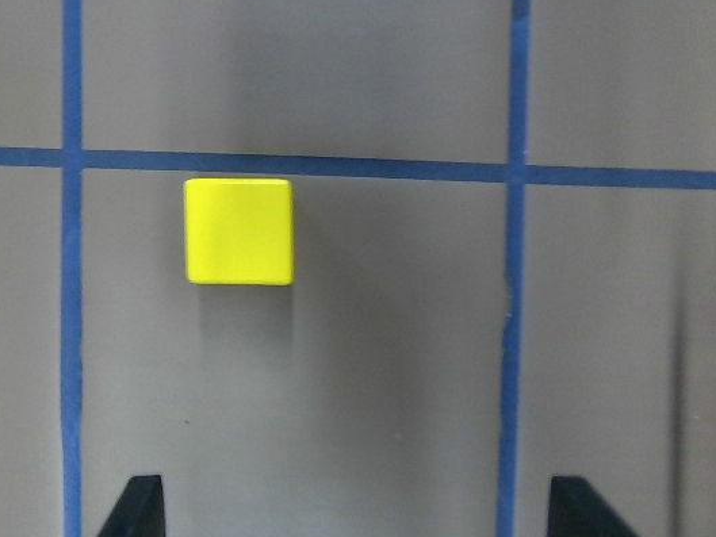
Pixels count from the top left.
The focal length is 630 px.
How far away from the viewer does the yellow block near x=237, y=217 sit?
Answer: about 29.5 centimetres
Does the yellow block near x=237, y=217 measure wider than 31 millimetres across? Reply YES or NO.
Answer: YES
